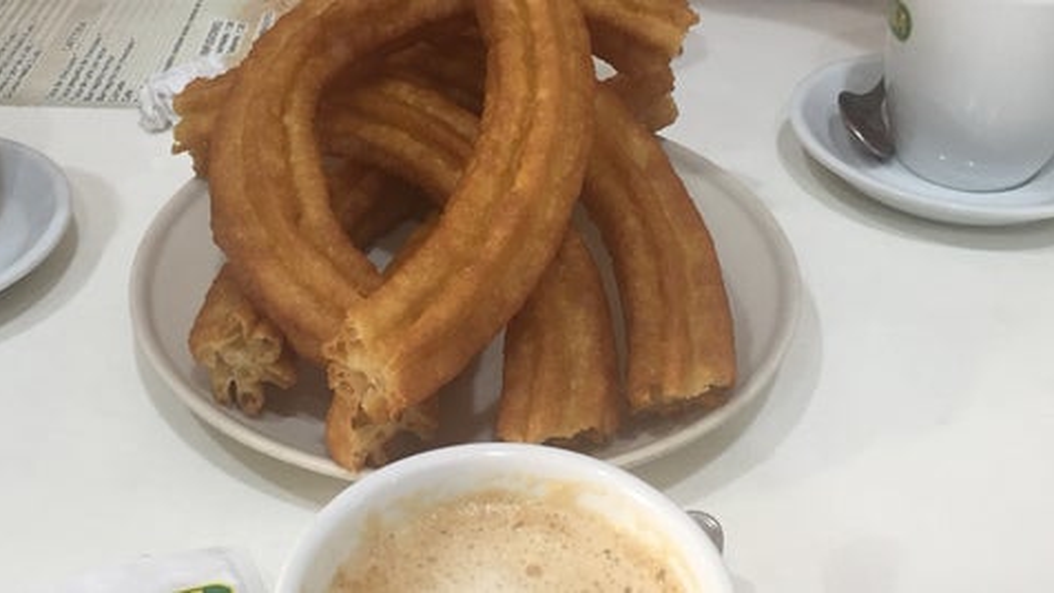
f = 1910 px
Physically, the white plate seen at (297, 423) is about 0.227 metres in length.
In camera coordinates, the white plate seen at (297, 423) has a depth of 0.631 metres.
